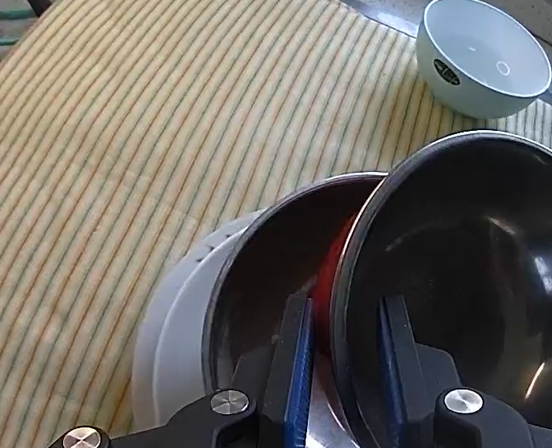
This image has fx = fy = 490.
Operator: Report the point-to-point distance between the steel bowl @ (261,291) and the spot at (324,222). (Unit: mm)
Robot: Approximately 36 mm.
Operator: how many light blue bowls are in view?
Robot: just one
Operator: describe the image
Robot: A dark two-fingered gripper is at the rim of a shiny dark-lined bowl that overlaps a similar bowl on a white plate or dish, with a small pale blue bowl at the top right on a striped cloth.
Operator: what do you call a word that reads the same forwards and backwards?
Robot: a palindrome
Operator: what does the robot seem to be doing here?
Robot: It looks like the gripper is holding a dark-lined bowl by its rim, either stacking it or lifting it off another one.
